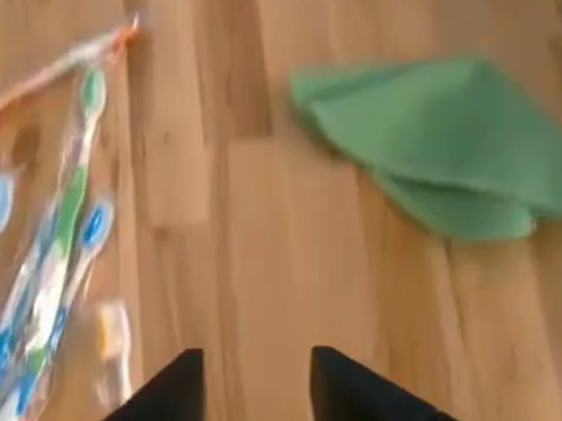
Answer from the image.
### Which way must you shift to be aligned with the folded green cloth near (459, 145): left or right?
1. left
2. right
2. right

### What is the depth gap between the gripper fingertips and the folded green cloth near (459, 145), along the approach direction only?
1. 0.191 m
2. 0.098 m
1. 0.191 m

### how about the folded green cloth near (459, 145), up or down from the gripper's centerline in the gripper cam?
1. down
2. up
2. up

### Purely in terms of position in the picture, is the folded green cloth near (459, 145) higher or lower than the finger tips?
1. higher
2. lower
1. higher

